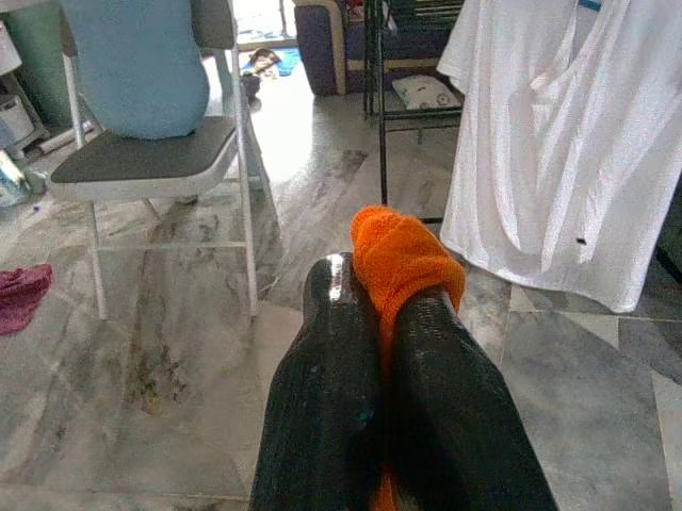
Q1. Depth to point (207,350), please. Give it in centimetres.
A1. 105.8 cm.

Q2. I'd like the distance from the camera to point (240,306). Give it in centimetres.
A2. 116.0 cm.

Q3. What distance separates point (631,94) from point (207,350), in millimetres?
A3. 1015 mm.

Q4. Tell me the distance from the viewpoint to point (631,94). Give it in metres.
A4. 0.699 m.

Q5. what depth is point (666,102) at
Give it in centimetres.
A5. 68.5 cm.

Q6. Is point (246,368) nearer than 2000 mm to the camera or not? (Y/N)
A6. Y.

